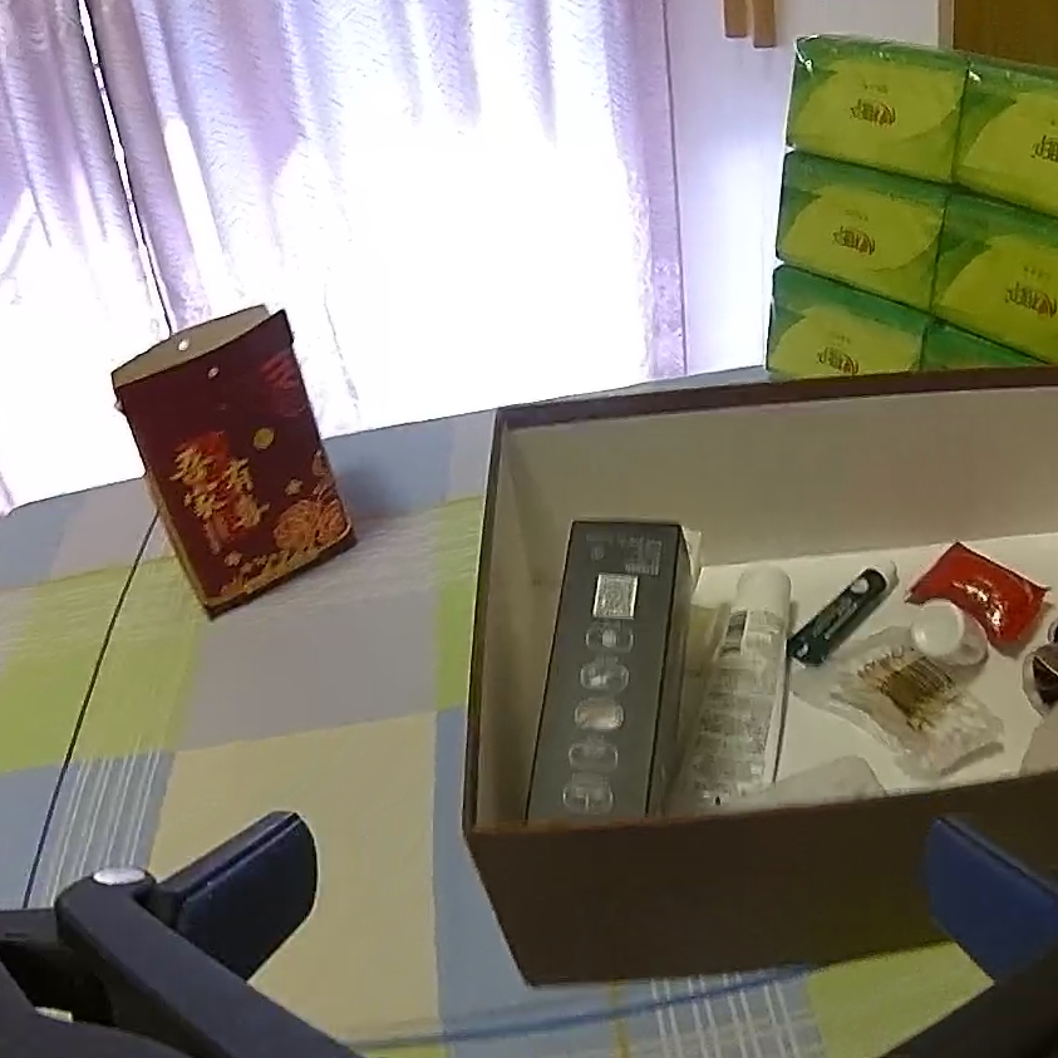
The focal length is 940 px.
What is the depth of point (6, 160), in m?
1.089
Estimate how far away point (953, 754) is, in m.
0.402
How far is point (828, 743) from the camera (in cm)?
43.1
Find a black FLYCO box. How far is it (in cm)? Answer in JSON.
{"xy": [604, 757], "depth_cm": 32.8}
